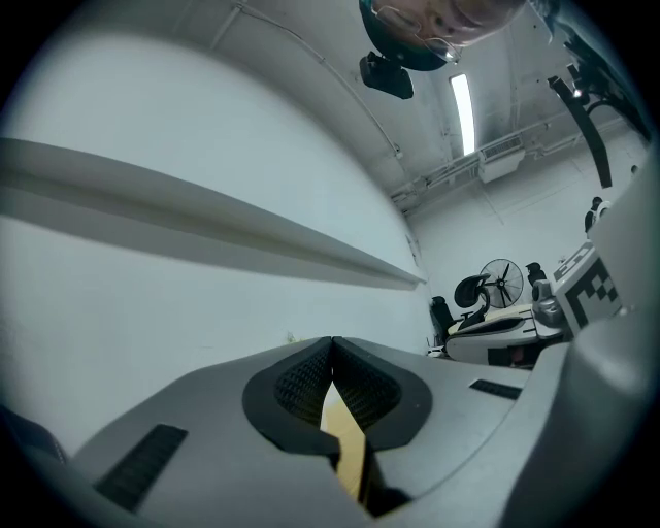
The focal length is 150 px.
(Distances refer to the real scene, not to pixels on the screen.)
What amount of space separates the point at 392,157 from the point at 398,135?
1.152 feet

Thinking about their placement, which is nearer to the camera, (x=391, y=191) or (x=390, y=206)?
(x=390, y=206)

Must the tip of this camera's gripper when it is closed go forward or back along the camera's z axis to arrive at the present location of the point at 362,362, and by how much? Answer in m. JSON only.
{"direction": "back", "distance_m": 0.038}

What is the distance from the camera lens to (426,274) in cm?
297.6

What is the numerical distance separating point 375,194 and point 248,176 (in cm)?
177.5

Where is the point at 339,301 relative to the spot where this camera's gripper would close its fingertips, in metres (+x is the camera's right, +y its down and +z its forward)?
(0.047, 0.171, 0.778)

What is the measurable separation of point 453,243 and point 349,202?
9.518ft

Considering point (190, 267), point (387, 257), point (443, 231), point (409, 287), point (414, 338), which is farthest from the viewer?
point (443, 231)

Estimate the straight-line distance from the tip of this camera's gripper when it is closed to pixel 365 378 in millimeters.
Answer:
43

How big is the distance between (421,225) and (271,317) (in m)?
3.690

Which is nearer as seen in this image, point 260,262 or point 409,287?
point 260,262

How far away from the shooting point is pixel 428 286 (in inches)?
114.57

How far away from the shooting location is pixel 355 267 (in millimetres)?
1156

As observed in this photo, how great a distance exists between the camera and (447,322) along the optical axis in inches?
95.68

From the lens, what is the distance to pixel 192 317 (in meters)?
0.350

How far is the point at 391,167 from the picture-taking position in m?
2.255

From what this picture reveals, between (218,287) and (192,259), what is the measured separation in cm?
12.3

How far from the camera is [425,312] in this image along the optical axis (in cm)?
257.2

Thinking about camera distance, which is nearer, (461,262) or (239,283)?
(239,283)

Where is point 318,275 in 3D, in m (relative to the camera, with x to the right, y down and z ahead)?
(-0.065, 0.068, 0.823)

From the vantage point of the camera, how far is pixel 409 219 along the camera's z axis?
3424 millimetres

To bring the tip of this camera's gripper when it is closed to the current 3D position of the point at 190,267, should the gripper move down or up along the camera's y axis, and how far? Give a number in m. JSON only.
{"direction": "up", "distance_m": 0.040}

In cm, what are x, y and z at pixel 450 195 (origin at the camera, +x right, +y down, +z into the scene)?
(269.2, -152.9, 282.3)

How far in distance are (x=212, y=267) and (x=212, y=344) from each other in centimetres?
24.5

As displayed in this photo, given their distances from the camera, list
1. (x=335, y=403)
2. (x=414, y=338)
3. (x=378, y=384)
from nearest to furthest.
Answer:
(x=378, y=384) → (x=335, y=403) → (x=414, y=338)

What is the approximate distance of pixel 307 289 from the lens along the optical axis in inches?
28.99

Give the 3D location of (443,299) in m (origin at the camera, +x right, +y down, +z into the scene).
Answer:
(2.234, 0.717, 2.621)
